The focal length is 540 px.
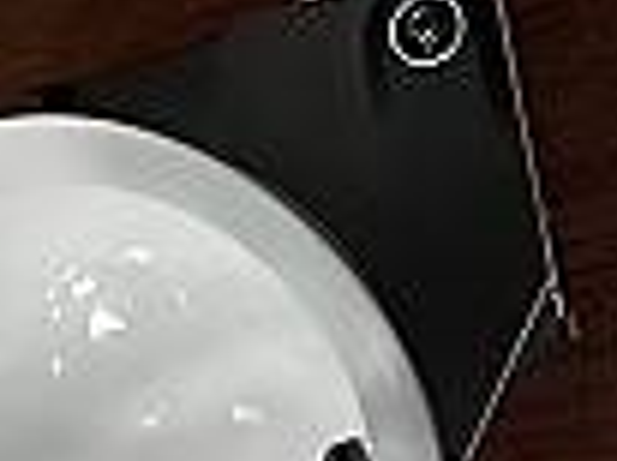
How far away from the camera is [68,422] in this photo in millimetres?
162

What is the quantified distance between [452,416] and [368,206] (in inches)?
6.44

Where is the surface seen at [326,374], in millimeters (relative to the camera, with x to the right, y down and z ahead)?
(5, 38, 144)

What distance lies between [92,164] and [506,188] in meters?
0.315

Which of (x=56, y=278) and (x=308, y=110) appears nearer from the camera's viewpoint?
(x=56, y=278)

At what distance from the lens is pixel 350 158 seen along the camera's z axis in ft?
1.354

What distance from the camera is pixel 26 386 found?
162mm

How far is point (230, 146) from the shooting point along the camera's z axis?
17.66 inches

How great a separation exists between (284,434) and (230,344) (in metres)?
0.030

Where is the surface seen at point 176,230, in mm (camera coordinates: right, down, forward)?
(-36, 0, 150)

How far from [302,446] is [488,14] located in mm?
338

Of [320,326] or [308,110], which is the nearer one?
[320,326]

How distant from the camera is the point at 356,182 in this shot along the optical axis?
1.352 ft

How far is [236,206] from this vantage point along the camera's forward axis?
0.443 ft

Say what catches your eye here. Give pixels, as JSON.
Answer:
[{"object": "white bowl", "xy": [116, 338]}]

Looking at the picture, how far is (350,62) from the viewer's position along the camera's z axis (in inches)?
15.98

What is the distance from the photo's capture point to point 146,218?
0.150 metres

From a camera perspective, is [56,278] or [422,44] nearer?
[56,278]
